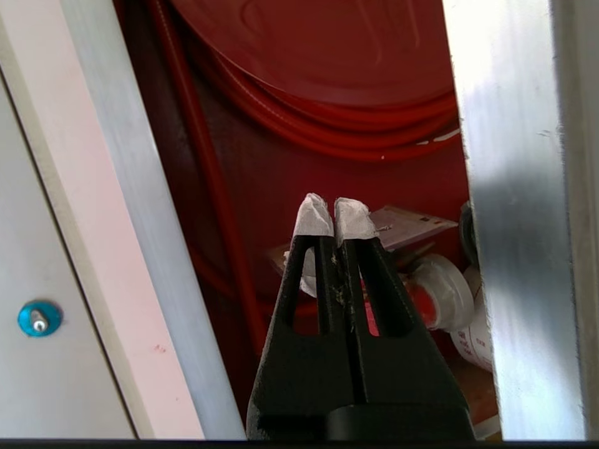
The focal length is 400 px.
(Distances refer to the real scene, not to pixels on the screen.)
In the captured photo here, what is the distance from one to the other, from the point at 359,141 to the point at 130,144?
24.7 centimetres

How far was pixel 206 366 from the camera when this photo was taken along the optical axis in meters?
0.35

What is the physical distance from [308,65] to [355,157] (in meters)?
0.12

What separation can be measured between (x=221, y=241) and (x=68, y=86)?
0.824 ft

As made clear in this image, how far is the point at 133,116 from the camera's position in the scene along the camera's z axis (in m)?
0.30

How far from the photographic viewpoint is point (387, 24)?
0.40 m

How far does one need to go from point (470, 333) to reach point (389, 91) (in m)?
0.32

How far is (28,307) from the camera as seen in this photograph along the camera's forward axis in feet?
1.62

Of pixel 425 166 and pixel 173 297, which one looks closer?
pixel 173 297

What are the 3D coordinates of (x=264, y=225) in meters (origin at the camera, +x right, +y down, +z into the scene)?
(-0.046, 0.001, 0.514)

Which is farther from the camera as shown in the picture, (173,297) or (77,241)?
(77,241)

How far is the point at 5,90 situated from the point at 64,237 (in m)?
0.19

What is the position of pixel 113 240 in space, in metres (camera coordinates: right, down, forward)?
(-0.231, 0.020, 0.490)

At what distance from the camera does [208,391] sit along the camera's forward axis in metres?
0.35

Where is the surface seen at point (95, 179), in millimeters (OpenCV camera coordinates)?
(-249, -55, 481)

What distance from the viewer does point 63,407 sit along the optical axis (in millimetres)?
515

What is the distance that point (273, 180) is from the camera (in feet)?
1.66

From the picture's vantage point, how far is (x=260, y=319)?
48.3 cm

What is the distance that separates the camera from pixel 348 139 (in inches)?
17.63

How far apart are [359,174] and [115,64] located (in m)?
0.33
